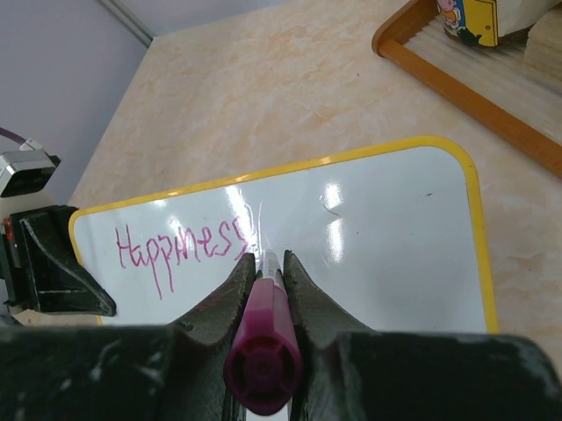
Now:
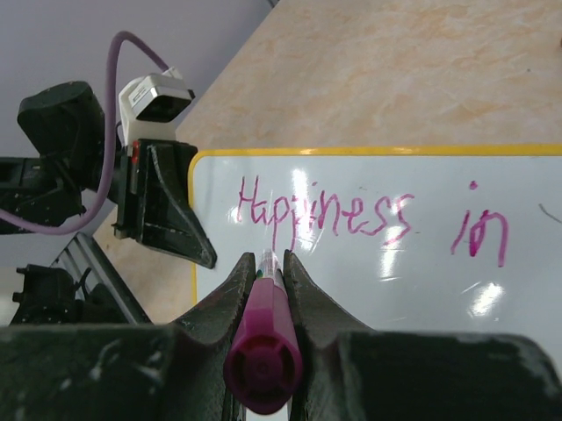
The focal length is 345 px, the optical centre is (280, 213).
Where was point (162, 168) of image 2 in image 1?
[40, 238]
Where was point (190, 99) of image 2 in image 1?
[55, 165]
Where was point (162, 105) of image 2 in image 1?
[24, 178]
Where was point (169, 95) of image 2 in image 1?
[27, 168]
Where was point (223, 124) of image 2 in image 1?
[121, 171]
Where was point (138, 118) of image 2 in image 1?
[3, 196]
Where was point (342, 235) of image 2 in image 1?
[203, 260]
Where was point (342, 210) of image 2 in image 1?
[197, 239]
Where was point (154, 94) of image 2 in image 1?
[12, 171]
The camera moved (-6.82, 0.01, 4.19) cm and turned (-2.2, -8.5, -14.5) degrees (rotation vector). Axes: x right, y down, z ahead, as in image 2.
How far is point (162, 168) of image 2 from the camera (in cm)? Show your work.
Match in image 1: (40, 238)
Lens distortion: small
Corrected for the turn = (40, 238) rotated by (2.2, 8.5, 14.5) degrees = (111, 174)
Parallax in x = 111 − 162 = -51 px
Pixels from centre = 111 − 280 = -169 px
Depth = (focal length × move right − pixels from centre × move ahead) ÷ parallax = (345 × (-6.82) − (-169) × 4.19) ÷ (-51) = (-2352.9 − (-708.11)) ÷ (-51) = -1644.79 ÷ (-51) = 32.3 cm
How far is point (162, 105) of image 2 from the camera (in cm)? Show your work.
Match in image 1: (24, 178)
Lens distortion: small
Corrected for the turn = (24, 178) rotated by (2.2, 8.5, 14.5) degrees = (111, 116)
Parallax in x = 111 − 162 = -51 px
Pixels from centre = 111 − 280 = -169 px
Depth = (focal length × move right − pixels from centre × move ahead) ÷ parallax = (345 × (-6.82) − (-169) × 4.19) ÷ (-51) = (-2352.9 − (-708.11)) ÷ (-51) = -1644.79 ÷ (-51) = 32.3 cm
